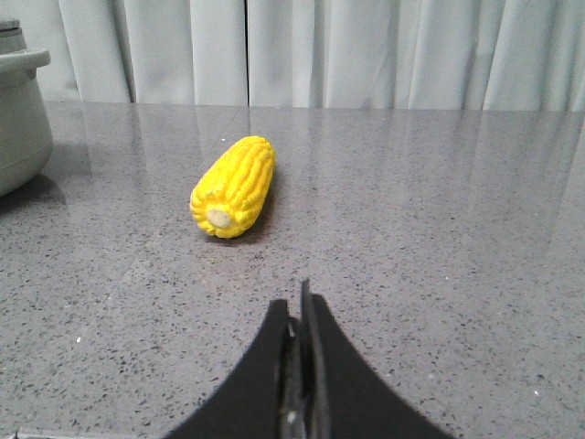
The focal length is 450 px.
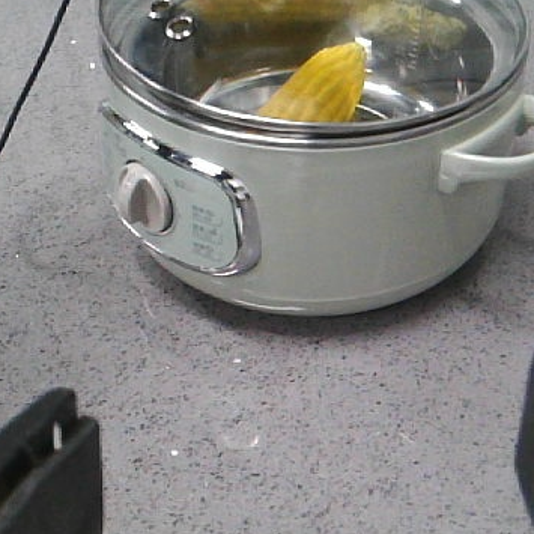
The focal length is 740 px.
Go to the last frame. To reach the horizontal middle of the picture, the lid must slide left.
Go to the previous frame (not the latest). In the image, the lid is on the left.
